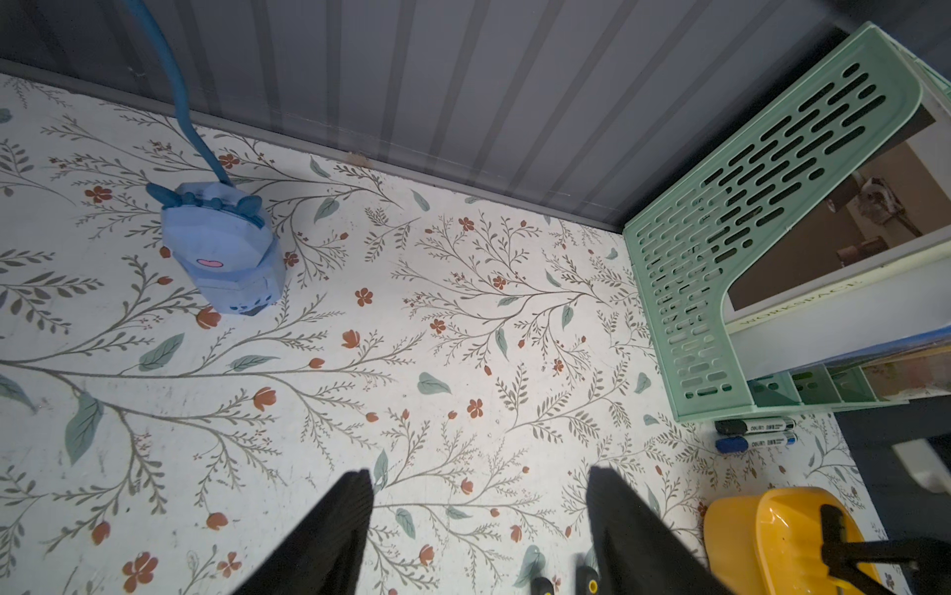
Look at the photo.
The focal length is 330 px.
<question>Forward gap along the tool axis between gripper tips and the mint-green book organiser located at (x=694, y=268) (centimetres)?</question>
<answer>29.0</answer>
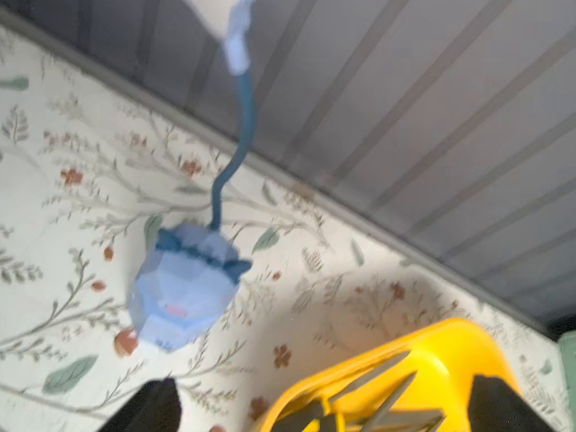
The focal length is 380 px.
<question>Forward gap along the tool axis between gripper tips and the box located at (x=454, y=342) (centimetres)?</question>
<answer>18.3</answer>
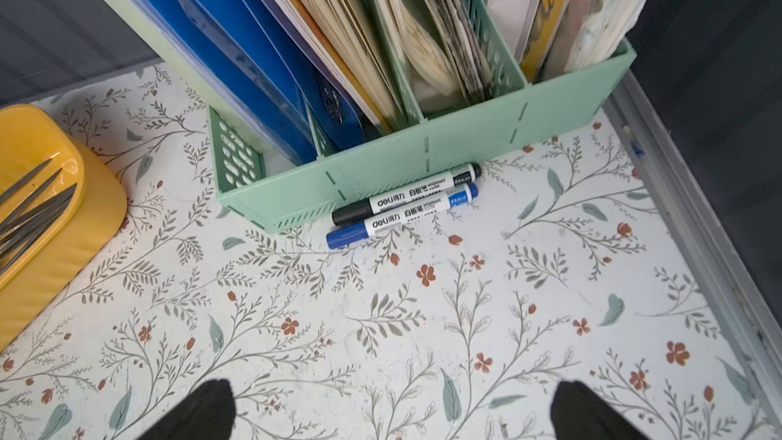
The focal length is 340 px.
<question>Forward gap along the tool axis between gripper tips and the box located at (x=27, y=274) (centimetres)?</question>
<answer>17.6</answer>
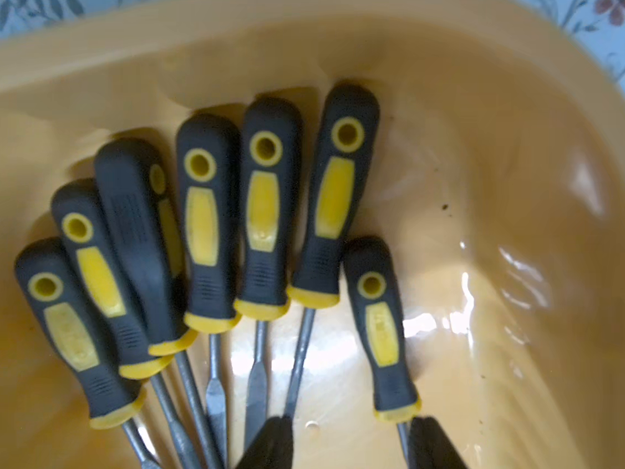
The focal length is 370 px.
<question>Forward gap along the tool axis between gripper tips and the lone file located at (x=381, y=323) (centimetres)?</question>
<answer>2.7</answer>
